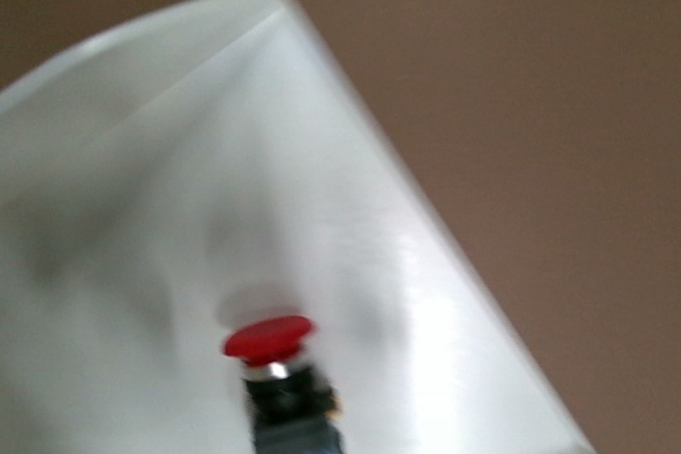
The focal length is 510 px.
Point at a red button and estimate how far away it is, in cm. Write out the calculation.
Location: (265, 342)
Endpoints: (224, 353), (312, 330)
Apparent span = sqrt((312 - 224)^2 + (353 - 330)^2) = 91 px
True span: about 4.3 cm
Distance from the camera = focal length * true span / apparent span = 510 * 4.3 / 91 = 24.1 cm
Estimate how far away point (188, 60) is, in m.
0.25
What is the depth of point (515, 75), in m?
0.27
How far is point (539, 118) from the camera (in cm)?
27.3
